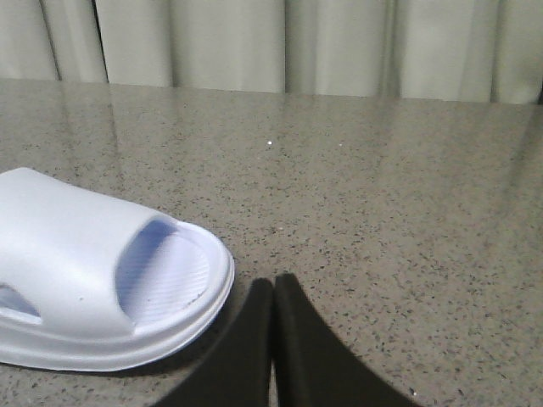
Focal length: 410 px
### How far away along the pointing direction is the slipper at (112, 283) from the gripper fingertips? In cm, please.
5.1

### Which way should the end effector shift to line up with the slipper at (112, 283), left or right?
left

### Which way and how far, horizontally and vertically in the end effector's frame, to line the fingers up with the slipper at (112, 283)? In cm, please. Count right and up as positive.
(-6.7, -2.4)

